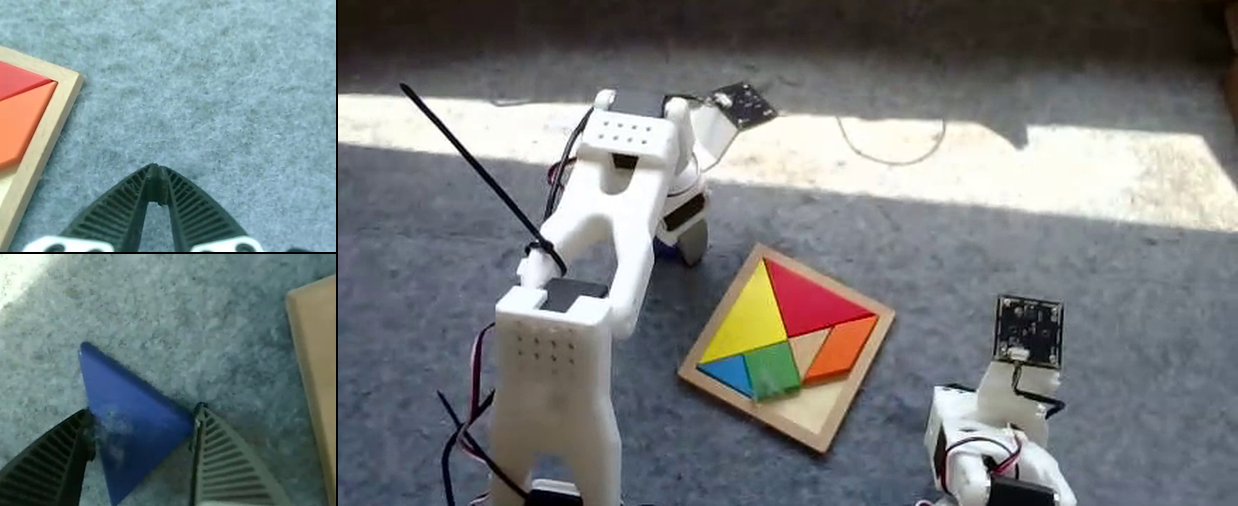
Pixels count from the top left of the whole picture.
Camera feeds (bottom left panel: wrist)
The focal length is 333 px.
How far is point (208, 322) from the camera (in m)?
0.106
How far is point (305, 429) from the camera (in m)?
0.123
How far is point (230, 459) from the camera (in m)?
0.094
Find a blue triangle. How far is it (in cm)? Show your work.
Pixel: (130, 426)
Opposite edges: (94, 425), (180, 404)
Apparent size = √((180 - 94)² + (425 - 404)²) = 89 px
True size ≈ 3.1 cm
Distance from the camera = focal length · true size / apparent size = 333 · 3.1 / 89 = 11.6 cm
